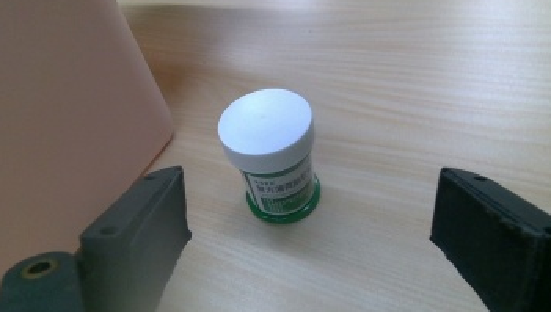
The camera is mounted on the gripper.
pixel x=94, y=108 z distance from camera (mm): 167
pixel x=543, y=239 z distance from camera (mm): 62
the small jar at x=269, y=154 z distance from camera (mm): 129
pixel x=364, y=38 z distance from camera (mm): 260
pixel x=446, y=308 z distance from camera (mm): 130
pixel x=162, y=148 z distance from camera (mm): 218
